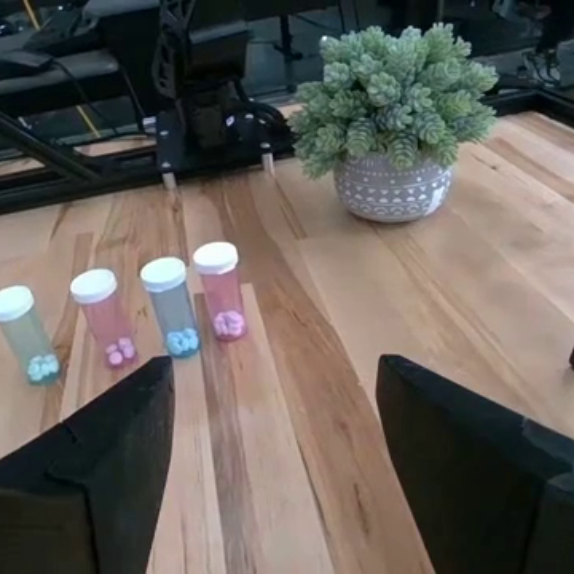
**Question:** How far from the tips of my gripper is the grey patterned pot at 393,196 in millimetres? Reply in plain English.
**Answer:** Around 317 mm to the grey patterned pot.

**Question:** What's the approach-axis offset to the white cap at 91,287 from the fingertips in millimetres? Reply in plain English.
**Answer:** The white cap at 91,287: 186 mm.

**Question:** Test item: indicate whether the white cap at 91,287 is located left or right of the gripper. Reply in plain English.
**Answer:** It's left for the white cap at 91,287.

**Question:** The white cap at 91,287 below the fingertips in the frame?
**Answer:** No.

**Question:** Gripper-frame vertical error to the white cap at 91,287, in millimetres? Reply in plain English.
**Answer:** It's 51 mm down.

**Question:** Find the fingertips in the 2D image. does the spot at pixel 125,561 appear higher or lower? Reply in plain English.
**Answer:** The spot at pixel 125,561 is lower in the 2D image.

